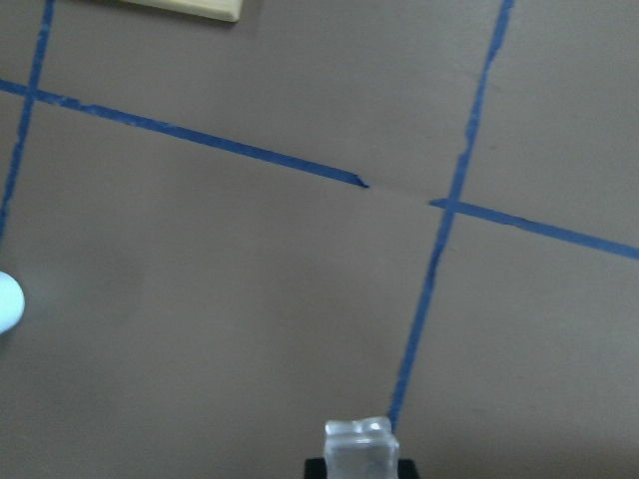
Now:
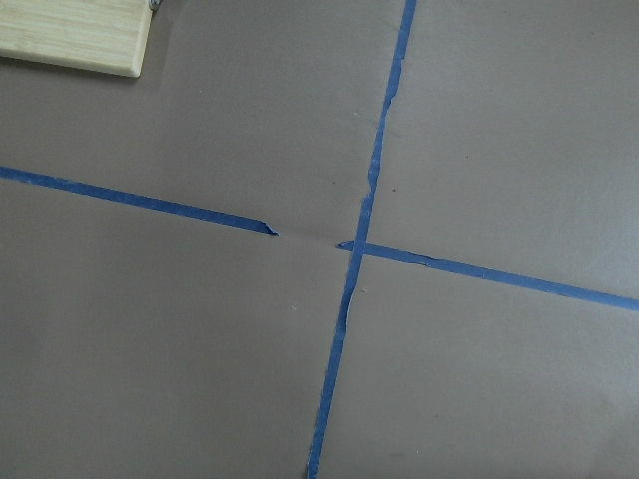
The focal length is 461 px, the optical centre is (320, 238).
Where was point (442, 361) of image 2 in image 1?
[530, 324]
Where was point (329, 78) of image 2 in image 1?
[432, 27]
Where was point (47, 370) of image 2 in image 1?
[145, 306]
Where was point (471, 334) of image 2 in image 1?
[562, 299]
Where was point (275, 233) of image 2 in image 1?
[366, 186]
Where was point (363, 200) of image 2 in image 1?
[459, 156]
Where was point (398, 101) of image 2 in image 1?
[503, 53]
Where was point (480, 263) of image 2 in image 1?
[578, 228]
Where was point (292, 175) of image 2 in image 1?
[387, 127]
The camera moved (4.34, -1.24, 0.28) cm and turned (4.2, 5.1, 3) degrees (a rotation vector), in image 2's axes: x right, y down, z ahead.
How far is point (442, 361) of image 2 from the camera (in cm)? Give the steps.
In image 1: (530, 324)
Lens distortion: small
With the camera's turn undone = (530, 324) rotated by (-4.2, -5.1, -3) degrees = (490, 346)
Parallax in x = 490 - 442 = 48 px
Pixels from centre = 490 - 320 = 170 px
Depth = (focal length · move right - pixels from centre · move ahead) / parallax = (461 · 4.34 - 170 · 0.28) / 48 = (2000.74 - 47.6) / 48 = 1953.14 / 48 = 40.7 cm
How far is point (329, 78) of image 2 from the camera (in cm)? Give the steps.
In image 1: (432, 27)
Lens distortion: small
With the camera's turn undone = (432, 27) rotated by (-4.2, -5.1, -3) degrees = (377, 65)
Parallax in x = 377 - 329 = 48 px
Pixels from centre = 377 - 320 = 57 px
Depth = (focal length · move right - pixels from centre · move ahead) / parallax = (461 · 4.34 - 57 · 0.28) / 48 = (2000.74 - 15.96) / 48 = 1984.78 / 48 = 41.3 cm
